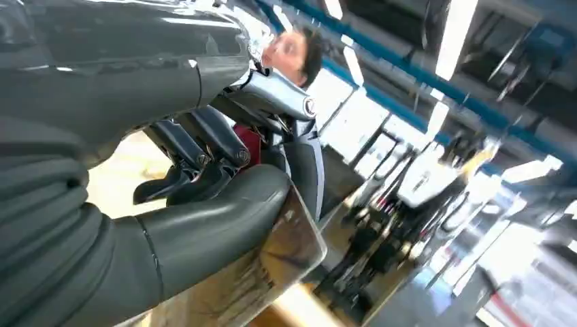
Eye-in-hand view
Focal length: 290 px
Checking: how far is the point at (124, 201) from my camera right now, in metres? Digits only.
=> 0.441
